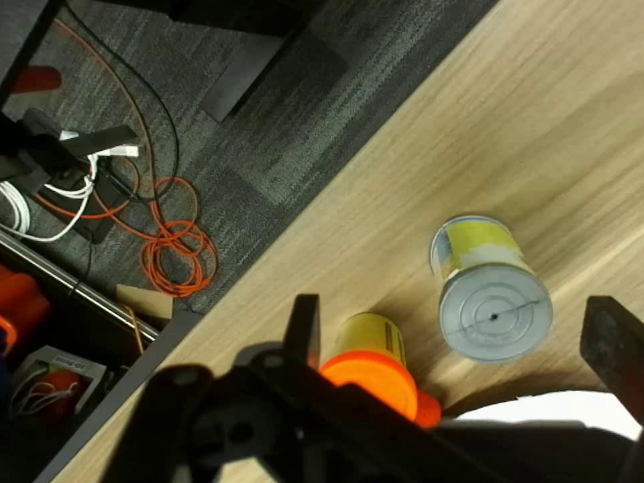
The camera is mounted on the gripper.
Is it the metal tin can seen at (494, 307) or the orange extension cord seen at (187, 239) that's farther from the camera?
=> orange extension cord
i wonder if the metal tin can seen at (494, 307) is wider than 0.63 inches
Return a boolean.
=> True
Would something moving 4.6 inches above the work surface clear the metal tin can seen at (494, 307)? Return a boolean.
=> True
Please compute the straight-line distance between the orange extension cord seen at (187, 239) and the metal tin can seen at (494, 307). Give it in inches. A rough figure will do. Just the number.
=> 55
